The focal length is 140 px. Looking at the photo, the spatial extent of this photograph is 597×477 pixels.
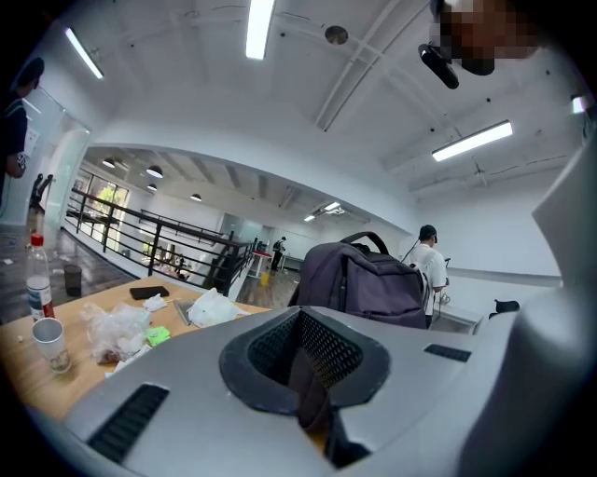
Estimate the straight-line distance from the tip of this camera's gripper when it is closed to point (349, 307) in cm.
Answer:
11.2

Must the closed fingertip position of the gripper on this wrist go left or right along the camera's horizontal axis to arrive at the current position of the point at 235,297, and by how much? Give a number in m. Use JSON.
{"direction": "left", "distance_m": 1.057}

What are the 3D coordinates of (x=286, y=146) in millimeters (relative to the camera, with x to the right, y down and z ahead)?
(-215, -1540, 2118)

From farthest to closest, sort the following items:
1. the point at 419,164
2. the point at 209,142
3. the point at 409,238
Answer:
the point at 409,238 → the point at 419,164 → the point at 209,142

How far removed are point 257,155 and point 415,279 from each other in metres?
2.428

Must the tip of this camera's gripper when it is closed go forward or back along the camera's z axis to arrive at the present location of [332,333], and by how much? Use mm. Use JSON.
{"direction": "back", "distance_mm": 40}

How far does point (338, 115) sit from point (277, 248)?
13.752ft

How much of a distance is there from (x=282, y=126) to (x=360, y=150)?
1592 millimetres

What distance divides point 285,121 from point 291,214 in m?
3.433

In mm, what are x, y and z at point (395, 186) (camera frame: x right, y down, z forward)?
(2162, -1162, 2712)

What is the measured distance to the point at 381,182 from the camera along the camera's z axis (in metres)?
2.608

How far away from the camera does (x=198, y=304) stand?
425mm

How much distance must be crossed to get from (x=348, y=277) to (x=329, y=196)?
233.1 centimetres

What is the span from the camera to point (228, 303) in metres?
0.503

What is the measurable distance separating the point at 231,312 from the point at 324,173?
7.850ft

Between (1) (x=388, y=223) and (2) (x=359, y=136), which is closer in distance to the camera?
(2) (x=359, y=136)

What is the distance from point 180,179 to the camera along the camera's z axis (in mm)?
4256

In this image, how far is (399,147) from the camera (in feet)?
6.916

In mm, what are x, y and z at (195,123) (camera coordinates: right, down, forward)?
(-1789, -1980, 1683)

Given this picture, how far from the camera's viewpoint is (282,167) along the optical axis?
2.109 meters

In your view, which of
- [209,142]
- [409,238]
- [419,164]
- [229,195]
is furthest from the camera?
[229,195]

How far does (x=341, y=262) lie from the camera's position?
8.91 inches

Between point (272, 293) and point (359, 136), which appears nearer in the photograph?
point (359, 136)

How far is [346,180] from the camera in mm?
2400

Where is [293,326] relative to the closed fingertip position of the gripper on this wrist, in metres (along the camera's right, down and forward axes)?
(-0.013, 0.012, -0.015)

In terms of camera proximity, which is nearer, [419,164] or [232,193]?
[419,164]

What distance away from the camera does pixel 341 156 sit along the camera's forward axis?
2.370 m
